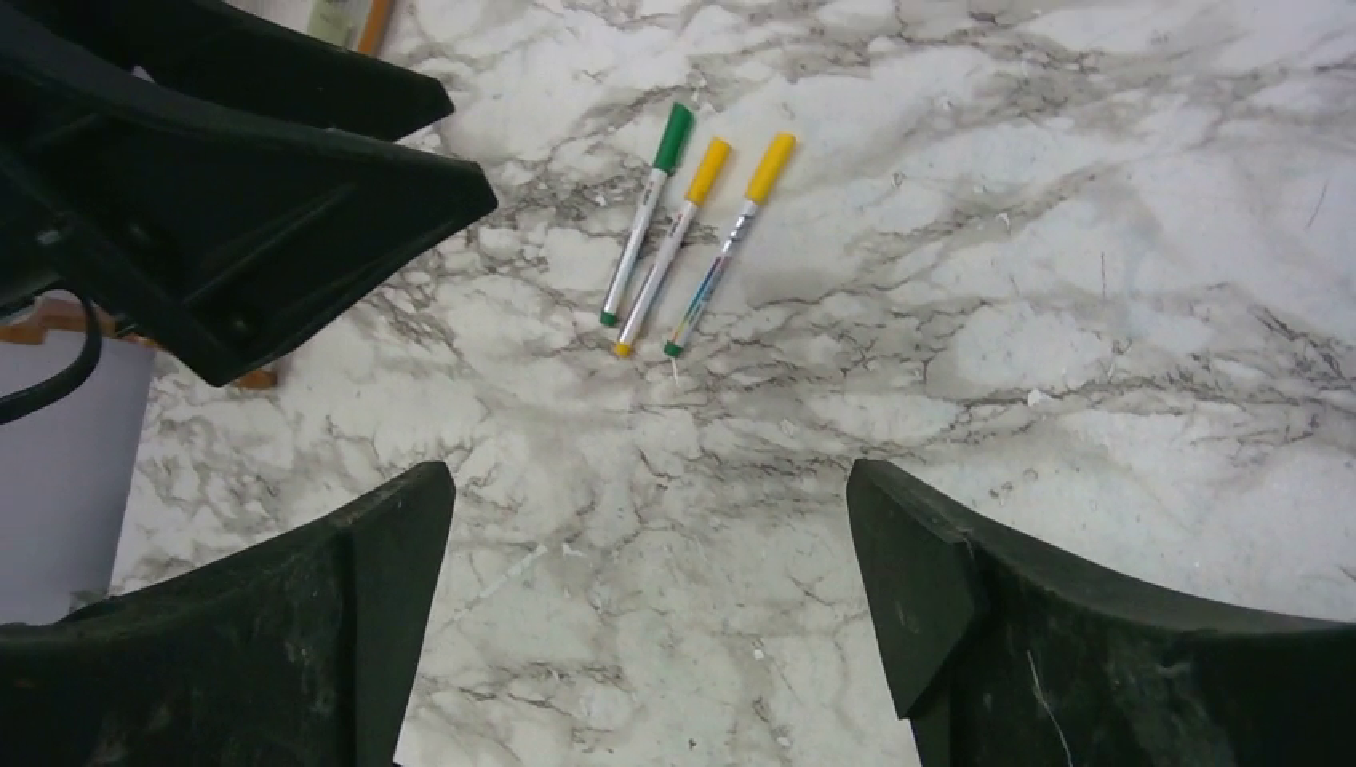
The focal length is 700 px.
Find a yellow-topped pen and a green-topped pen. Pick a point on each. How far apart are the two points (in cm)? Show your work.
Yellow-topped pen: pixel (718, 151), depth ~ 40.4 cm
Green-topped pen: pixel (680, 115), depth ~ 41.7 cm
Offset in the image plane ~ 3.4 cm
Depth offset = 41.7 - 40.4 = 1.3 cm
Distance = sqrt(offset in the image plane**2 + depth offset**2) = sqrt(3.4**2 + 1.3**2) = 3.6 cm
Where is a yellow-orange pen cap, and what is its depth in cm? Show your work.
Position in the image: (779, 151)
Opposite edges: (752, 201), (787, 135)
Apparent size = sqrt((787 - 752)**2 + (201 - 135)**2) = 75 px
Physical size ~ 4.1 cm
Distance = focal length * physical size / apparent size = 700 * 4.1 / 75 = 38.3 cm
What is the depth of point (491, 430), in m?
0.46
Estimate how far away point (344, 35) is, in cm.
55.3
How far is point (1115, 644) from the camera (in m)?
0.06
